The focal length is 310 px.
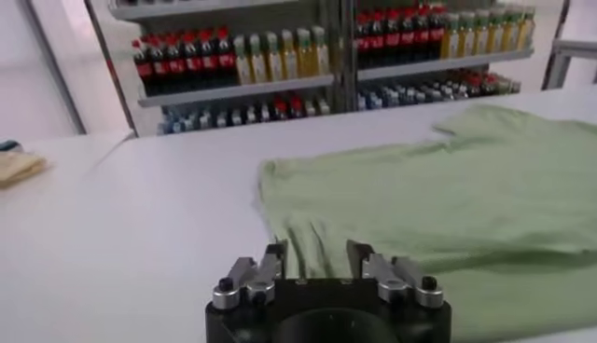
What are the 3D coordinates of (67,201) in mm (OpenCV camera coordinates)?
(-349, 40, 452)

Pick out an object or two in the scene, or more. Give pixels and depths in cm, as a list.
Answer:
- shirt [429,197]: 39.3 cm

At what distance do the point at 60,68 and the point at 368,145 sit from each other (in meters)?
2.07

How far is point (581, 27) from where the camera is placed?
1.99m

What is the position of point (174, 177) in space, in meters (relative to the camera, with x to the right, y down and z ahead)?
(-0.204, 0.005, 0.494)

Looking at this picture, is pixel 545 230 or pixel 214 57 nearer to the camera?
pixel 545 230

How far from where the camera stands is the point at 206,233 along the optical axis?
0.36 metres

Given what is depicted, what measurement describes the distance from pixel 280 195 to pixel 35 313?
27.4 cm

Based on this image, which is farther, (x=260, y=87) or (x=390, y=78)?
(x=390, y=78)

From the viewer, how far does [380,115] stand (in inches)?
25.80

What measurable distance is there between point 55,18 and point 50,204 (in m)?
1.81

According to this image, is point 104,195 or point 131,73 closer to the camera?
point 104,195

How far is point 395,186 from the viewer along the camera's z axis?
41.8 centimetres

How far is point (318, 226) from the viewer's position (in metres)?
0.35

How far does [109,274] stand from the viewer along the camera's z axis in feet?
1.04

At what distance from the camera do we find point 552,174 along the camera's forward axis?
41.2 centimetres

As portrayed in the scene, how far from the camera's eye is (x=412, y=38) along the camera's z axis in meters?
1.39

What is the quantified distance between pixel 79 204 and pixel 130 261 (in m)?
0.19
